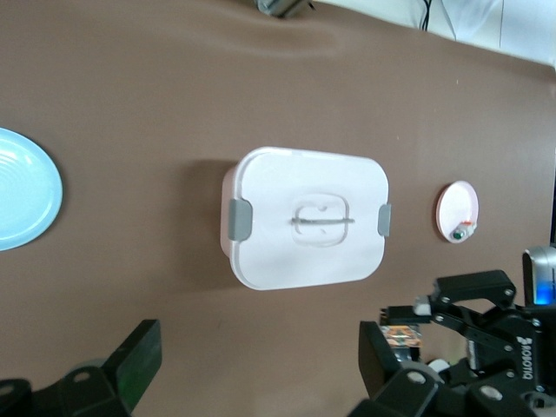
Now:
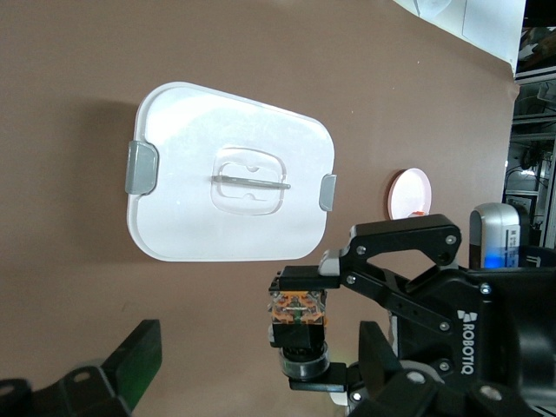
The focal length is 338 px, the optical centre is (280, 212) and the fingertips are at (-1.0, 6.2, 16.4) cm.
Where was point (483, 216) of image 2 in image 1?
[532, 257]
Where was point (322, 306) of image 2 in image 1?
[419, 334]
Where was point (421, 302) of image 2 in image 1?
[490, 332]
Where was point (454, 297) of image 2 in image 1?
[514, 328]
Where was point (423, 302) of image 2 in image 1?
[491, 332]
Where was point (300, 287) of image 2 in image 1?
[402, 323]
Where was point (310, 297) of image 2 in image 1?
[410, 329]
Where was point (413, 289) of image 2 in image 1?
[483, 322]
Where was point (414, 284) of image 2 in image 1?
[484, 318]
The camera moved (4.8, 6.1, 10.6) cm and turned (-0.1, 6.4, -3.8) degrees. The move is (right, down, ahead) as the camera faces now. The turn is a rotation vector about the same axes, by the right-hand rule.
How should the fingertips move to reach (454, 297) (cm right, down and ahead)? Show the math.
Same point in image 1: (514, 328)
Lens distortion: small, but the shift is too small to rely on once the turn is undone
Depth: about 18.4 cm
Right of the camera = (x - centre x) * depth / focal length = (454 - 280) * 18.4 / 338 = 9.5 cm
Down from the camera = (y - centre y) * depth / focal length = (297 - 212) * 18.4 / 338 = 4.6 cm
Offset = (right, down, depth) - fingertips = (9.5, 4.6, 18.4) - (-1.0, 6.2, 16.4) = (10.5, -1.6, 2.0) cm
Between the fingers? no
